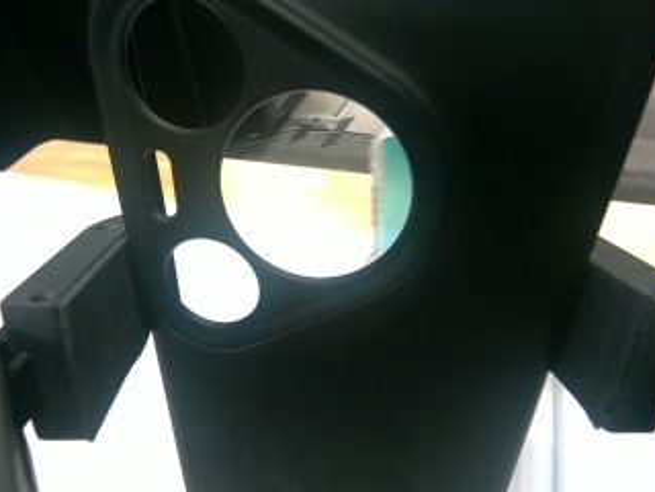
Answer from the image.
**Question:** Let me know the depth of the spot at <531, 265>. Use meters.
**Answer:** 0.08m

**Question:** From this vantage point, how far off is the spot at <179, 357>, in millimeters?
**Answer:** 88mm

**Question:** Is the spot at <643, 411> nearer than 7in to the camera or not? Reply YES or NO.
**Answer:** YES

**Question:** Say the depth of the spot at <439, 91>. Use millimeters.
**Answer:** 68mm

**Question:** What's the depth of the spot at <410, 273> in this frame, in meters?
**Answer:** 0.08m

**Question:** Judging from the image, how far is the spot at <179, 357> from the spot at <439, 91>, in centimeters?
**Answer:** 7cm

